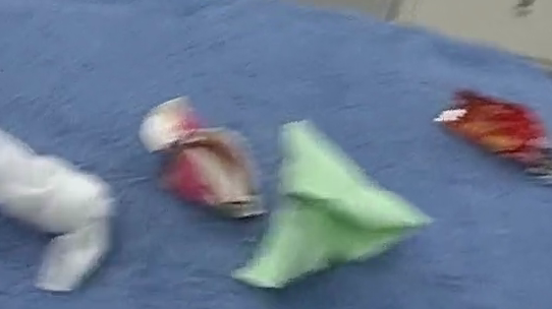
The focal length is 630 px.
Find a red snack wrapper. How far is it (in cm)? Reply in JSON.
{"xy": [499, 125], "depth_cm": 40.9}
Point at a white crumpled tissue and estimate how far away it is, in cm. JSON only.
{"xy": [36, 196], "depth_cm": 24.4}
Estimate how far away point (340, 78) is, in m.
0.443
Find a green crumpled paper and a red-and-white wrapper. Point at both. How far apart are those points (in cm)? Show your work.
Green crumpled paper: pixel (326, 211), depth ≈ 28.1 cm
Red-and-white wrapper: pixel (204, 161), depth ≈ 29.1 cm
Offset in the image plane ≈ 6.2 cm
Depth offset = 29.1 − 28.1 = 1.0 cm
Straight-line distance = √(offset in the image plane² + depth offset²) = √(6.2² + 1.0²) = 6.3 cm
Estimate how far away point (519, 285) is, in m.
0.322
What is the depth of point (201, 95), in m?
0.382
